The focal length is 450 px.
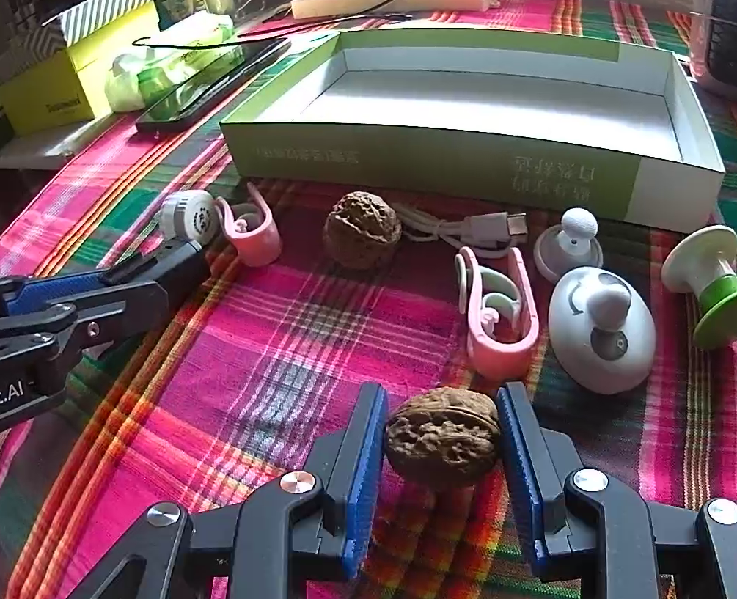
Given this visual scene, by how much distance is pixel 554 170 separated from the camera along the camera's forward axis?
0.162 meters

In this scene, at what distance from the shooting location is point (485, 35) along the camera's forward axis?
25.6 centimetres

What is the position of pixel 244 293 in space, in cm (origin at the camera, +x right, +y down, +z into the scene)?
(-5.2, -0.2, 18.5)

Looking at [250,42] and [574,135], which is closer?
[574,135]

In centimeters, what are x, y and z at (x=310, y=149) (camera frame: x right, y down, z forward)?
(-2.9, -7.1, 20.7)

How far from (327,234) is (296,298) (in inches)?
1.10

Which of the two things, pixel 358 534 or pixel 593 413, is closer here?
pixel 358 534

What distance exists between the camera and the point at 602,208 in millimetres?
166

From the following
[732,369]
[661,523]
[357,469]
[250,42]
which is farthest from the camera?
[250,42]

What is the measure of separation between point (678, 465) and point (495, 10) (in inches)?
18.77

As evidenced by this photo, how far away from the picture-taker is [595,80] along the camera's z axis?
0.244 meters

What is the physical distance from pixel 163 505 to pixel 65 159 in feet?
1.415

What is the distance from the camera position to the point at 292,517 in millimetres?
74

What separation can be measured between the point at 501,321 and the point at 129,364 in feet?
0.494

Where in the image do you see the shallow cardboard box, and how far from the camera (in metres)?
[441,156], 0.181 metres

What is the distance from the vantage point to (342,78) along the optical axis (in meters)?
0.311

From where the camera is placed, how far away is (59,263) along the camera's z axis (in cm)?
23.8

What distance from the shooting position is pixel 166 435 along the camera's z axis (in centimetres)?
14.8
